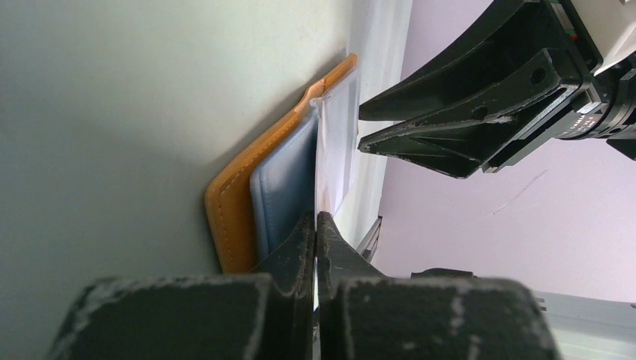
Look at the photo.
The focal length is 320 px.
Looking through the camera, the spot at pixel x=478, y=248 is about 68 centimetres away.
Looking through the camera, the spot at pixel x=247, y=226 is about 11 centimetres away.
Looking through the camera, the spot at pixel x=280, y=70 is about 13 centimetres away.
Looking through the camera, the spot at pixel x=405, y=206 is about 72 centimetres away.
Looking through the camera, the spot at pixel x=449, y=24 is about 65 centimetres away.
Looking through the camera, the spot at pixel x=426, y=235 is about 71 centimetres away.
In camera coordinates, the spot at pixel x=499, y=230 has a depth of 66 centimetres.
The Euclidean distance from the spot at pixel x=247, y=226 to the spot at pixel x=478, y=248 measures 69 centimetres.
